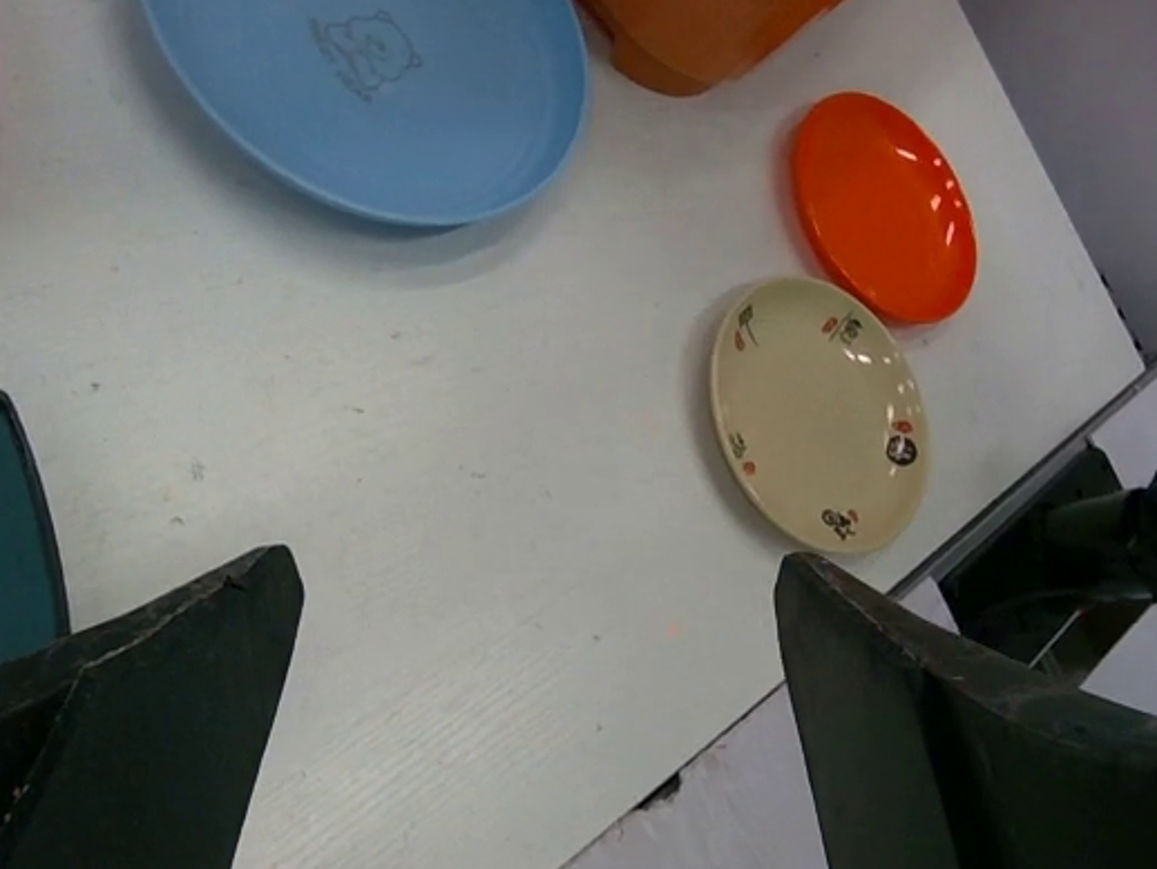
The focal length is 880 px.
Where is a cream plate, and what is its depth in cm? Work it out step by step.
Location: (820, 427)
Endpoints: (759, 287), (879, 547)
Size in the image = √((879 − 759)² + (547 − 287)²) = 286 px
Actual size ≈ 15.1 cm
Depth = focal length × actual size / size in the image = 880 × 15.1 / 286 = 46.5 cm
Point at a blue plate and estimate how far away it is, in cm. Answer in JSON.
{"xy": [394, 65], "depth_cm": 39.6}
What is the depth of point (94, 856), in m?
0.09
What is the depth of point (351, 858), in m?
0.32
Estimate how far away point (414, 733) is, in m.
0.34
